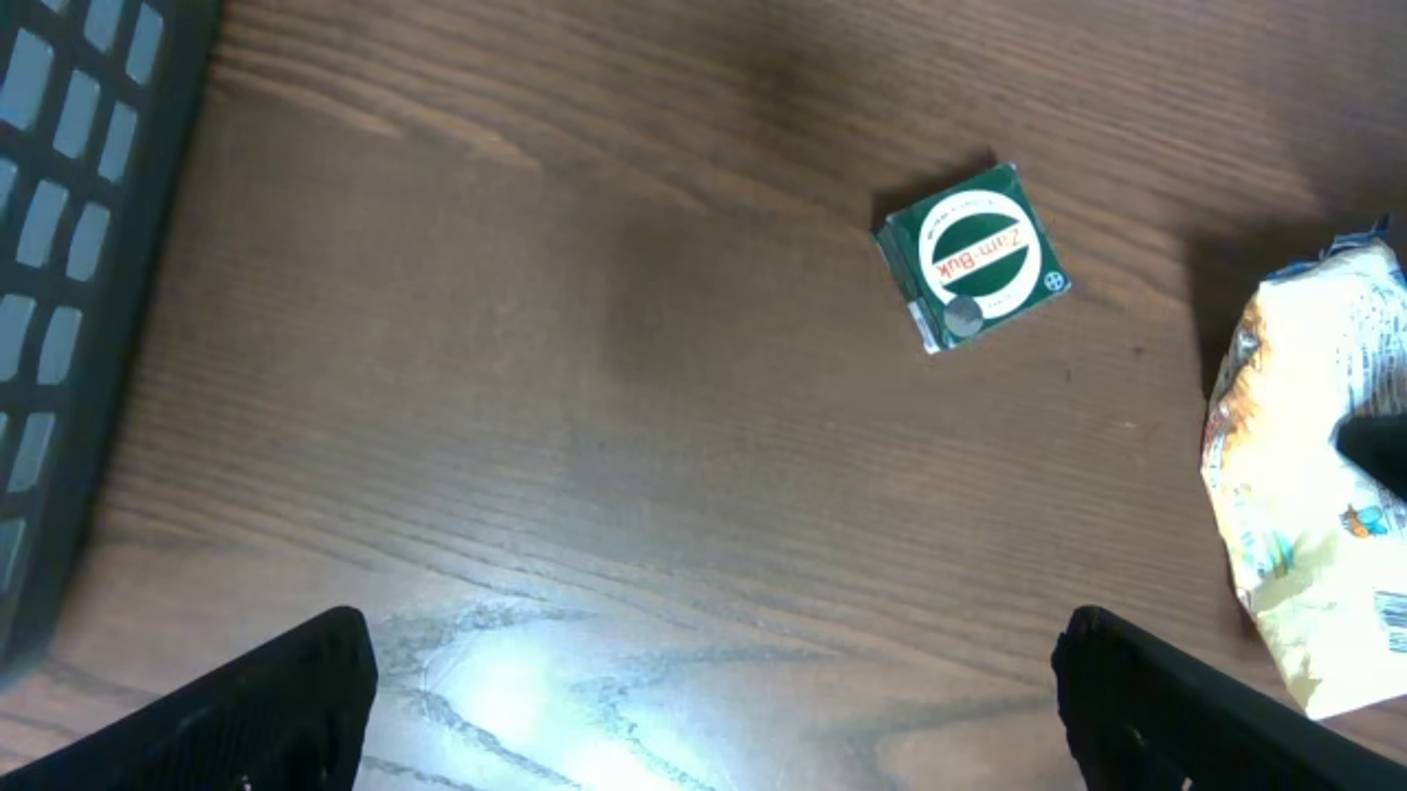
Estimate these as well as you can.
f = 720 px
Tell me how far into the scene the green packet sits, measured from the camera.
a) 63.2 cm
b) 270.6 cm
c) 130.8 cm
d) 30.6 cm
-> d) 30.6 cm
Does the green packet surpass 3.2 cm in width?
a) No
b) Yes
-> b) Yes
